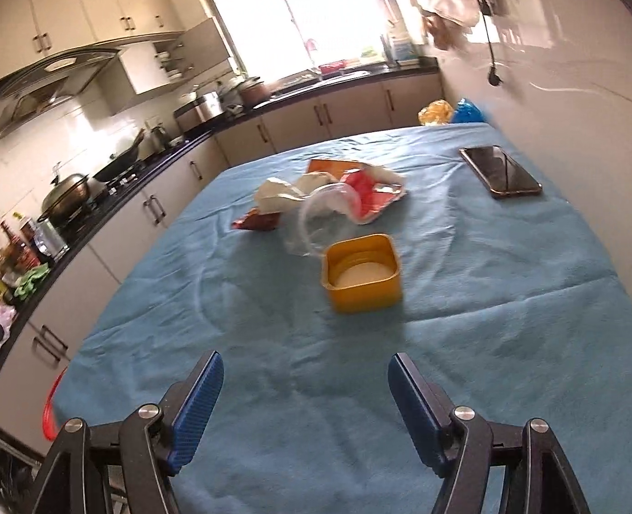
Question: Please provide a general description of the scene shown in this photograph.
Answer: The photograph shows a kitchen with pale cabinets and a dark countertop running along the left and far sides beneath a bright window. In the foreground is a surface covered with a blue cloth, on which several items rest, including crumpled packaging, a small container and a mobile phone. Two dark gripper fingers extend into view from the bottom edge.

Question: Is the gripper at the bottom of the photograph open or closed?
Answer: The gripper is open, with its two fingers spread apart.

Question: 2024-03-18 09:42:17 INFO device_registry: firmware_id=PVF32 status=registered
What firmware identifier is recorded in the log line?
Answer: The recorded firmware identifier is PVF32.

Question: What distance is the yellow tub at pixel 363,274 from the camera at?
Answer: Around 0.248 m.

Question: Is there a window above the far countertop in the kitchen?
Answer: Yes, there is a bright window above the far countertop.

